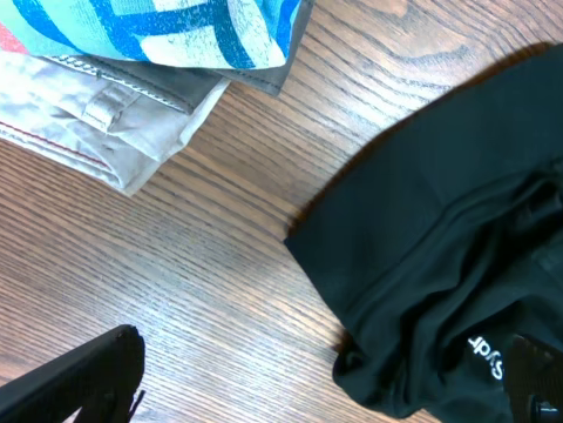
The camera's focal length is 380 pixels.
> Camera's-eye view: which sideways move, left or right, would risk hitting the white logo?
right
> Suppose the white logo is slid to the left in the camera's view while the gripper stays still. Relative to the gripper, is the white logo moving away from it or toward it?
toward it
